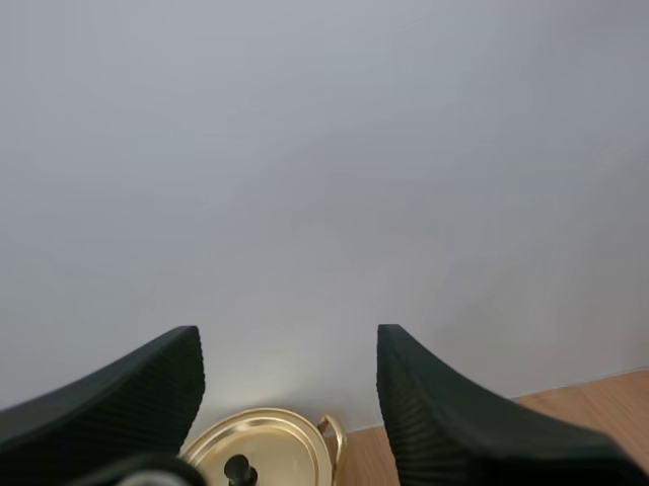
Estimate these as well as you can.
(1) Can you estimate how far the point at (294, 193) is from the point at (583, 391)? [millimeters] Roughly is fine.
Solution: 426
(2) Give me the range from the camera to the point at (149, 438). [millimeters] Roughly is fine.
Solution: 89
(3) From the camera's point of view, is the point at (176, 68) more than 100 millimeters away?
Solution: yes
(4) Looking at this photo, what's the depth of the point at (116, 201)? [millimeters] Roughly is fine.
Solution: 327
